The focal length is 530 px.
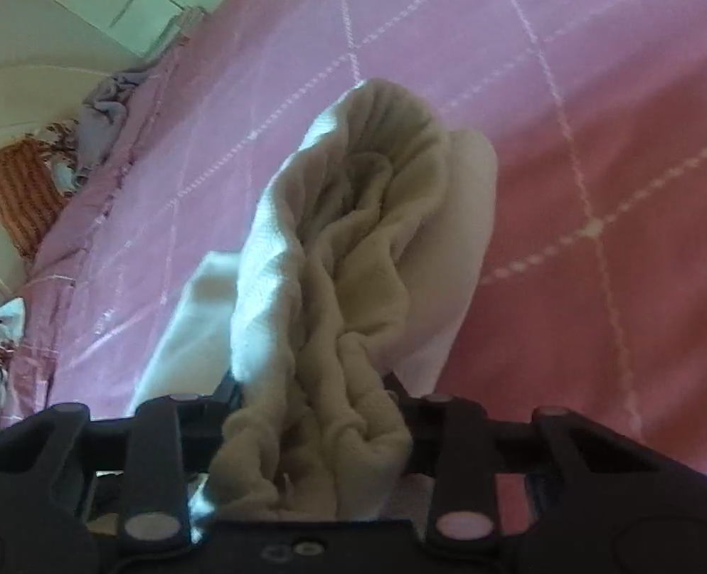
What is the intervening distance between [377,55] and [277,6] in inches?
17.81

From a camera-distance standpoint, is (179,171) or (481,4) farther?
(179,171)

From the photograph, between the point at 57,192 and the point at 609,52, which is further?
the point at 57,192

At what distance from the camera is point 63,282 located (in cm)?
89.2

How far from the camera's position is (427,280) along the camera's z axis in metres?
0.153

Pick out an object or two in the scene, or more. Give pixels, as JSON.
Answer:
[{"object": "pants", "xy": [360, 230]}]

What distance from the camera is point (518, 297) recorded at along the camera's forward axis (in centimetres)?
23.0

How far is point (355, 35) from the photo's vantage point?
0.478 m

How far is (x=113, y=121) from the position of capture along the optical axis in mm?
1209

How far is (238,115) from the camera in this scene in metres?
0.616

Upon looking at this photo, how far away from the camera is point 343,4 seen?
541mm

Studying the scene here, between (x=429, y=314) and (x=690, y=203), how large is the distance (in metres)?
0.128

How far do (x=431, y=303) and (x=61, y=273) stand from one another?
3.131ft

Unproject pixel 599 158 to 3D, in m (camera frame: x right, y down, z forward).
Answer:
(0.117, -0.058, 0.228)

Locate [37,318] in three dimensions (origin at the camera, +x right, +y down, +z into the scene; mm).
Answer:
(-585, 66, 865)

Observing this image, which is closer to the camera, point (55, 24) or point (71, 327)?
point (71, 327)

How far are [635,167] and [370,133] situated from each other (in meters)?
0.130

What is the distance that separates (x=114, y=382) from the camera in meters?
0.550
